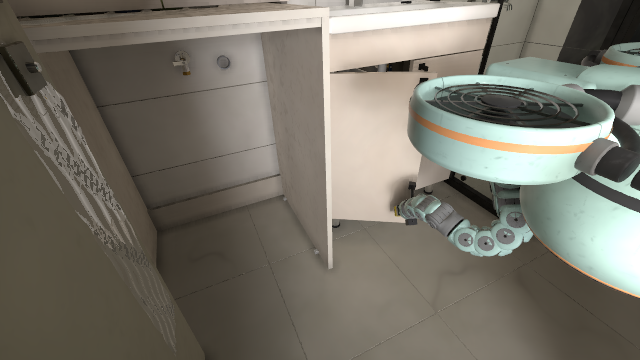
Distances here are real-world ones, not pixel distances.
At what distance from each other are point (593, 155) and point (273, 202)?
4.232ft

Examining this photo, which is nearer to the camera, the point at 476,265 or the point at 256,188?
the point at 476,265

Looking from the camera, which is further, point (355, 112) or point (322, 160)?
point (355, 112)

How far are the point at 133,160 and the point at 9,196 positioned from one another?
1003 millimetres

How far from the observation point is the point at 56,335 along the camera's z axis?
263 millimetres

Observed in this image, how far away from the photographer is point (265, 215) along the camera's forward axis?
1382 millimetres

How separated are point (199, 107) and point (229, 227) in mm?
551

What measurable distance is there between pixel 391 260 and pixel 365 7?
3.277 ft

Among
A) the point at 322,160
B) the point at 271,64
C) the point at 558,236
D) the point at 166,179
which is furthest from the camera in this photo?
the point at 166,179

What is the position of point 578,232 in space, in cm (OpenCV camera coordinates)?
(39.8, 8.1, 43.4)

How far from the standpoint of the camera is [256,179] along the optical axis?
4.677 ft

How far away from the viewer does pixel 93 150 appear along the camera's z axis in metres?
0.859

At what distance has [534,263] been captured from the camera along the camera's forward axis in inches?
43.10

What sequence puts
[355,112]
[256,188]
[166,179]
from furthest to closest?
1. [256,188]
2. [166,179]
3. [355,112]

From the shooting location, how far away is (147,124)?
109.2 cm

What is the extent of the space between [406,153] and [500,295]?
0.600 m

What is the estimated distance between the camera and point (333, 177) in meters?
1.065

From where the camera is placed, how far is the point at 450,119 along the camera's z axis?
0.334 metres

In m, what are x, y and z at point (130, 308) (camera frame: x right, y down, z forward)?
(-0.294, 0.199, 0.437)

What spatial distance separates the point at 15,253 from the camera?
0.798 feet

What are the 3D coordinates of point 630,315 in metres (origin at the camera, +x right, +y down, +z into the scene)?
(1.009, 0.440, 0.915)

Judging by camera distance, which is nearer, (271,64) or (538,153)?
(538,153)

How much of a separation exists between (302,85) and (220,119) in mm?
522
